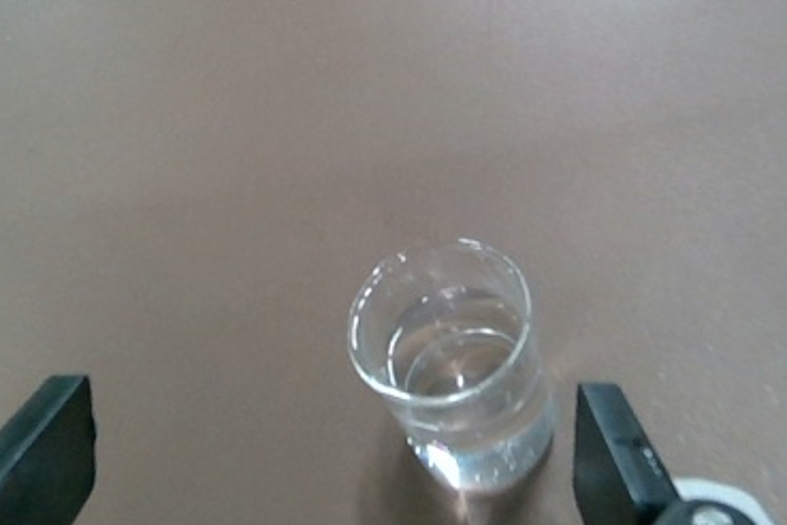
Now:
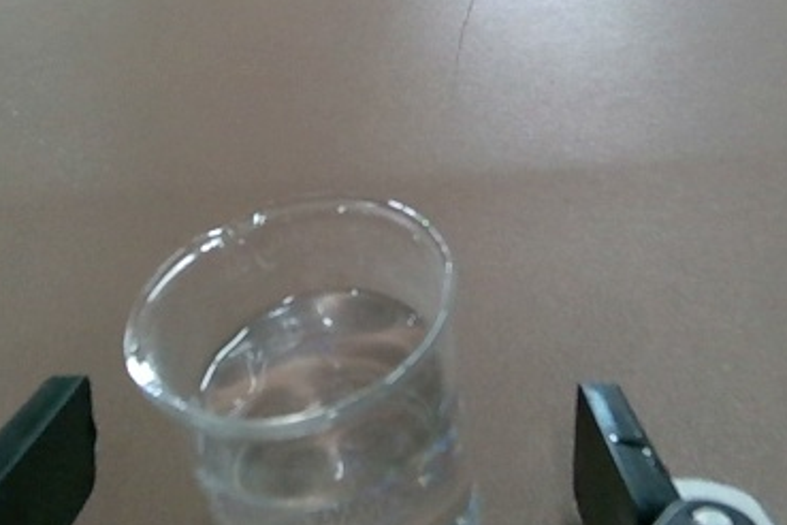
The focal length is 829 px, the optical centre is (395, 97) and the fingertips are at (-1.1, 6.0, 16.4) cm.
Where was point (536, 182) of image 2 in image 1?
[564, 150]
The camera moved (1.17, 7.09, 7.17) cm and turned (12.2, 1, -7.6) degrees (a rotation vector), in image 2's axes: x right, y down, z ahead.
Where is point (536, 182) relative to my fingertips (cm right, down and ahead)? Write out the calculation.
Match in image 1: (564, 150)
Lens distortion: small
With the camera's turn undone = (564, 150) rotated by (-12.2, -1, 7.6) degrees = (535, 354)
Disparity in y = 354 − 182 = 172 px
Pixels from centre = 354 − 97 = 257 px
Depth = (focal length × move down − pixels from centre × move ahead) ÷ disparity = (829 × 7.09 − 257 × 7.17) ÷ 172 = (5877.61 − 1842.69) ÷ 172 = 4034.92 ÷ 172 = 23.5 cm
Right of the camera = (x − centre x) × depth ÷ focal length = (536 − 395) × 23.5 ÷ 829 = 4.0 cm
Down from the camera = (y − centre y) × depth ÷ focal length = (182 − 97) × 23.5 ÷ 829 = 2.4 cm
From the fingertips = (right, down, depth) − fingertips = (4.0, 2.4, 23.5) − (-1.1, 6.0, 16.4) = (5.1, -3.6, 7.1) cm
Would closing now pinch that exact spot? no
